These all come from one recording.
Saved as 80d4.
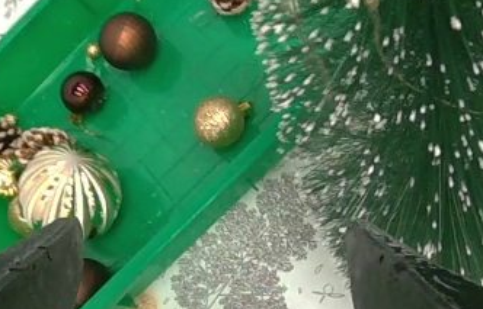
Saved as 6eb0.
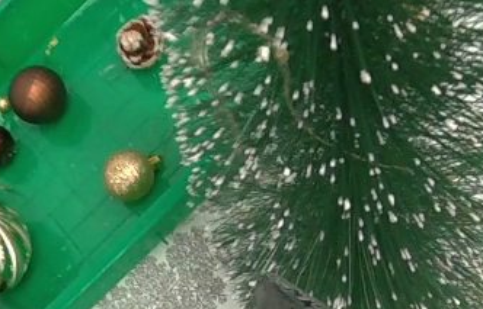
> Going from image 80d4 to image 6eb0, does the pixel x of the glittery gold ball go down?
yes
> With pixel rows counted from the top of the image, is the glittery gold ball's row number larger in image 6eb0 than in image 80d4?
yes
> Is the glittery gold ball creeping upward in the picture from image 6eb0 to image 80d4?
yes
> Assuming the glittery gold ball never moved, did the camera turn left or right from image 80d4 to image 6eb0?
right
